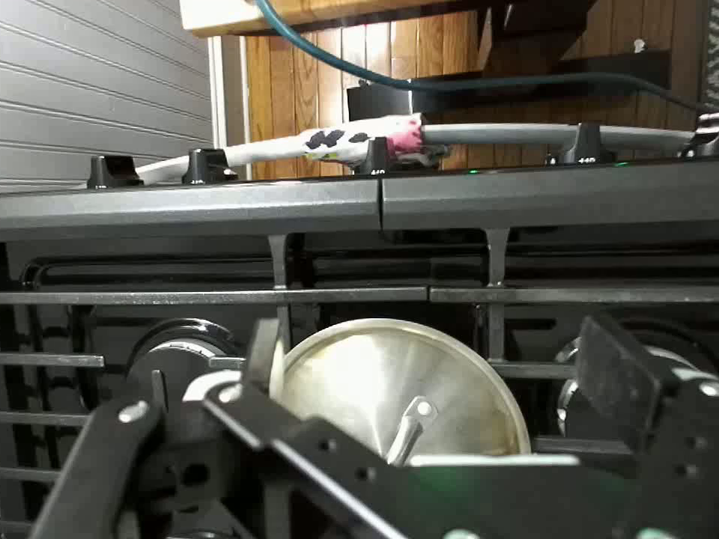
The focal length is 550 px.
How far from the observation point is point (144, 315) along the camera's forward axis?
469 millimetres

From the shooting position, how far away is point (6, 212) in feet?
1.377

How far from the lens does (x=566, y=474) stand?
0.096 m

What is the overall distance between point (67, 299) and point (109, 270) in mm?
44

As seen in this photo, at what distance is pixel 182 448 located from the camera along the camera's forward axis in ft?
0.355

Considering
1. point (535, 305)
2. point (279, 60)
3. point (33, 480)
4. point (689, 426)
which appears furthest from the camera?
point (279, 60)

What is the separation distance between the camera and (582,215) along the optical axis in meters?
0.348

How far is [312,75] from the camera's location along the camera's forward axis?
1257 mm

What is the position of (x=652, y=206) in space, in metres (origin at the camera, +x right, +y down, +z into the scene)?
(0.175, -0.037, 0.340)

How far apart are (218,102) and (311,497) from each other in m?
1.205

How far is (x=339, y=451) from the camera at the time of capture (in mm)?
90

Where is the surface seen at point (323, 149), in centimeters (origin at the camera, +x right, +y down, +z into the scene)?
(-3.4, -11.5, 52.5)

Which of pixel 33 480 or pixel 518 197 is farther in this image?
pixel 33 480

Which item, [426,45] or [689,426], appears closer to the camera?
[689,426]

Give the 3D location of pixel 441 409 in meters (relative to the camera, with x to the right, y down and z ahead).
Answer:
(0.054, 0.094, 0.369)

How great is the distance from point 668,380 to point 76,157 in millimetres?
805

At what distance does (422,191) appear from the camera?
1.182 feet

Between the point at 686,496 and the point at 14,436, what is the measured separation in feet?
1.765

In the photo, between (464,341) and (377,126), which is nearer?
(464,341)

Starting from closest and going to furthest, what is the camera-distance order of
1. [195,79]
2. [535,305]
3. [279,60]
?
[535,305] < [195,79] < [279,60]

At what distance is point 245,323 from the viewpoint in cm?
45.8

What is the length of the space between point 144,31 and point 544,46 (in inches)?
26.50

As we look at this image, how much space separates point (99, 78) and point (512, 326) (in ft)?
2.421
